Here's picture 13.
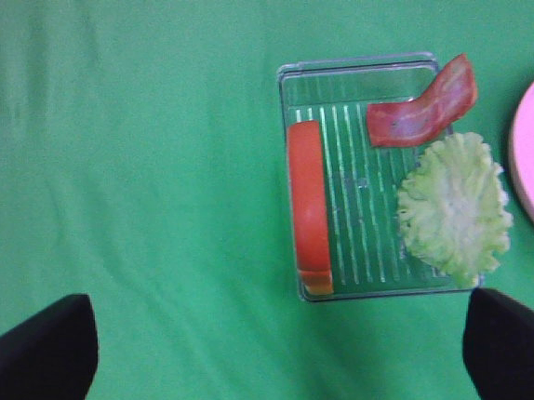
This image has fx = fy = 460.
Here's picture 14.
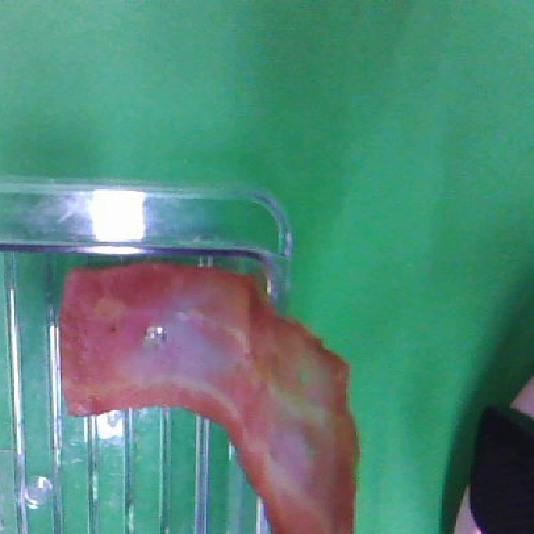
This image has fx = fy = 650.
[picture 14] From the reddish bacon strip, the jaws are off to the right as seen in the photo.
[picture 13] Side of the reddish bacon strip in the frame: right.
